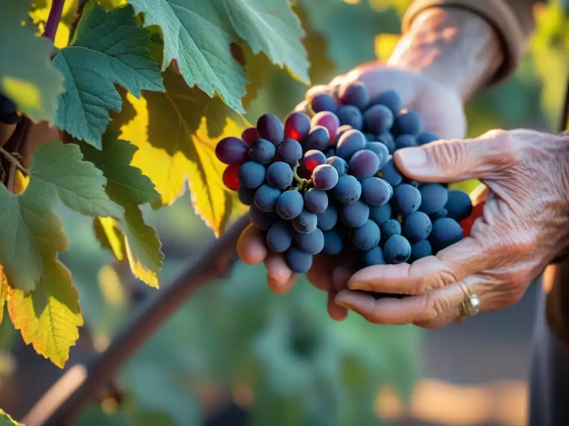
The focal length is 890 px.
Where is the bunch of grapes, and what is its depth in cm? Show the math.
Pixel: (340, 182)
Edge pixels: (215, 150), (466, 216)
Span in pixels = sqrt((466 - 215)**2 + (216 - 150)**2) = 260 px
Real span ~ 14.5 cm
Distance from the camera = focal length * real span / span in pixels = 890 * 14.5 / 260 = 49.6 cm
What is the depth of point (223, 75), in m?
0.440
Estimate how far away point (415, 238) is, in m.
0.517
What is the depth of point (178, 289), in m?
0.642
